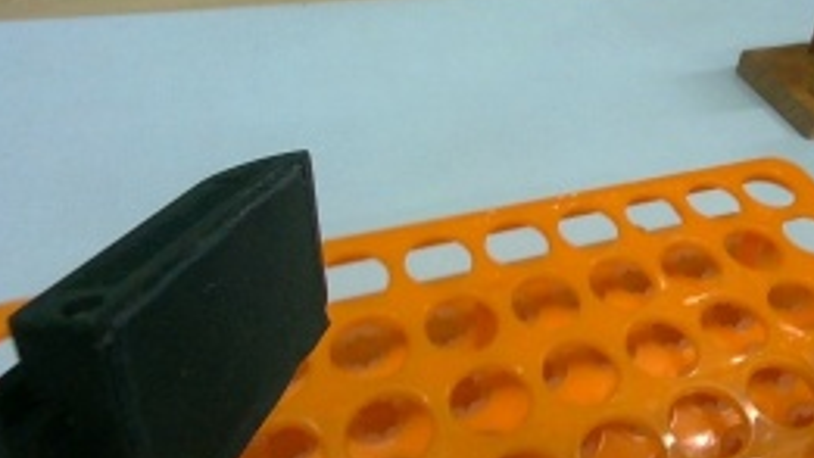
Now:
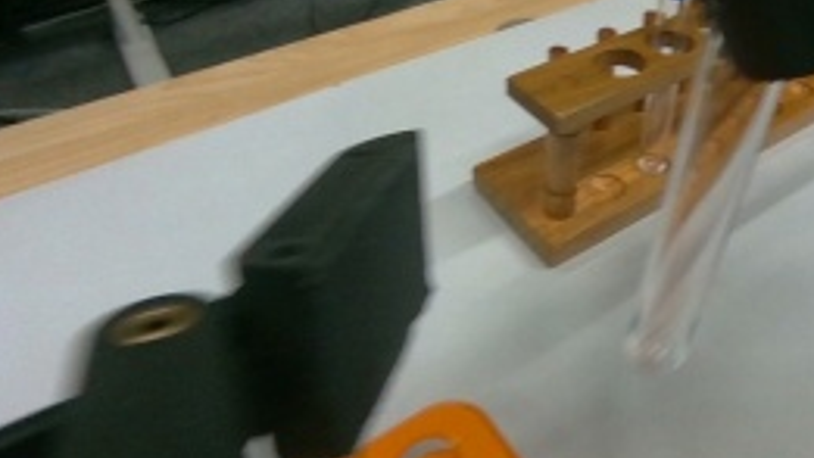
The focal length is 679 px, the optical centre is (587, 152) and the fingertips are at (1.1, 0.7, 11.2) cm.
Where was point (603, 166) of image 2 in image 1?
out of view
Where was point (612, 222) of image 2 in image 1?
out of view
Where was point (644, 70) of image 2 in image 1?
out of view
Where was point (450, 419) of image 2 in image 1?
[780, 167]
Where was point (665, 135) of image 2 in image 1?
out of view
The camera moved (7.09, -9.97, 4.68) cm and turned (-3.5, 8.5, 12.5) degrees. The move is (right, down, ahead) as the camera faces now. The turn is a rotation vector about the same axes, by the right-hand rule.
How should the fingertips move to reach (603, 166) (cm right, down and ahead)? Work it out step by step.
Same point in image 1: out of view, so can't triangulate
Depth ≈ 34.3 cm
Right of the camera = (x - centre x) * depth / focal length = (603 - 587) * 34.3 / 679 = 0.8 cm
Down from the camera = (y - centre y) * depth / focal length = (166 - 152) * 34.3 / 679 = 0.7 cm
From the fingertips = (right, down, depth) - fingertips = (0.8, 0.7, 34.3) - (1.1, 0.7, 11.2) = (-0.3, 0.0, 23.1) cm
Between the fingers? no
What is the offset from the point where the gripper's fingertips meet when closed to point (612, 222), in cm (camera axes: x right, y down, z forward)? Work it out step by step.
Same point in image 1: out of view, so can't triangulate
Depth ≈ 32.2 cm
Right of the camera = (x - centre x) * depth / focal length = (612 - 587) * 32.2 / 679 = 1.2 cm
Down from the camera = (y - centre y) * depth / focal length = (222 - 152) * 32.2 / 679 = 3.3 cm
From the fingertips = (right, down, depth) - fingertips = (1.2, 3.3, 32.2) - (1.1, 0.7, 11.2) = (0.1, 2.6, 21.0) cm
Between the fingers? no
